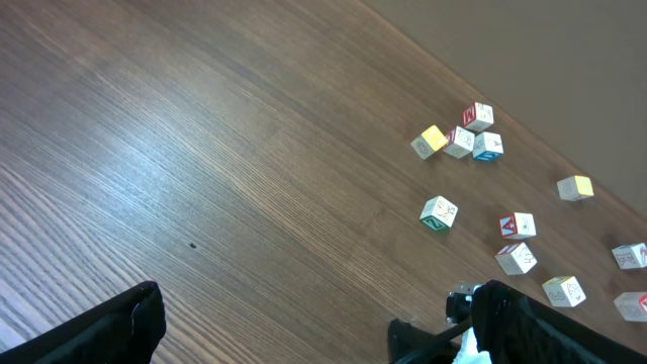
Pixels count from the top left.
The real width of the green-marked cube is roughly 0.039 metres.
